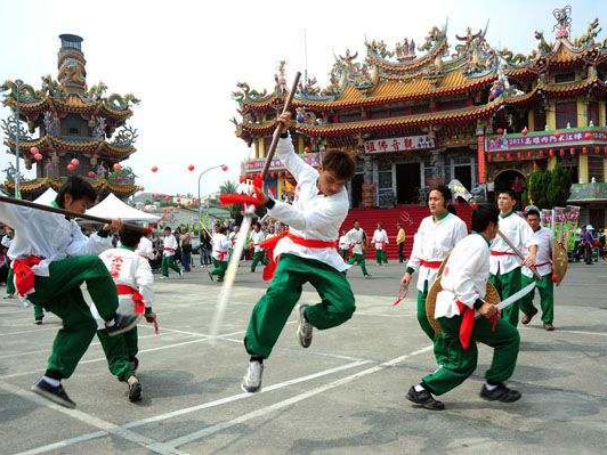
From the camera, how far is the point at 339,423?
330 centimetres

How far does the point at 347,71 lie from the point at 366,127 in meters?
4.66

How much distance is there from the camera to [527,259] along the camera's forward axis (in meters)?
5.65

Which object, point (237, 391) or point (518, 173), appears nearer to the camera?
point (237, 391)

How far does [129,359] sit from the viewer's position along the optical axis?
445cm

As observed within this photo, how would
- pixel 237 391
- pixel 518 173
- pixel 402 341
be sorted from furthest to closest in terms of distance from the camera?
pixel 518 173
pixel 402 341
pixel 237 391

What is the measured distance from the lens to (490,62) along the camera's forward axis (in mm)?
28750

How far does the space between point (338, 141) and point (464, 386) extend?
3086 cm

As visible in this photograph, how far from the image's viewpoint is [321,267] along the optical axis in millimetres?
3771

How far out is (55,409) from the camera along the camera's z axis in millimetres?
3699

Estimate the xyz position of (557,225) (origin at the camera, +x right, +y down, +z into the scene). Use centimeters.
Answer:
(970, -9, 1877)

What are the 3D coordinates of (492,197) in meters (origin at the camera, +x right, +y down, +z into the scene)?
(12.00, -1.88, 31.19)

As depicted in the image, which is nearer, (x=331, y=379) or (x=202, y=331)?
(x=331, y=379)

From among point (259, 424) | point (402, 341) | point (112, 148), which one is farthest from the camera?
point (112, 148)

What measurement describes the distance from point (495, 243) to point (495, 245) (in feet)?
0.13

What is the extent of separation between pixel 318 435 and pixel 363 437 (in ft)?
0.93

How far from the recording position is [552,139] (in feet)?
94.1

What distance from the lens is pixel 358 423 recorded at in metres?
3.30

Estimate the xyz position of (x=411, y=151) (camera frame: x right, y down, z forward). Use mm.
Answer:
(7138, -5060, 32500)

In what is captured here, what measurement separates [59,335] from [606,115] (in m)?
34.6

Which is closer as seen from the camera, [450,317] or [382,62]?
[450,317]

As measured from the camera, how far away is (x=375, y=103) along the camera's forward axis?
31219 mm

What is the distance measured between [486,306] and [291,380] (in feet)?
6.05
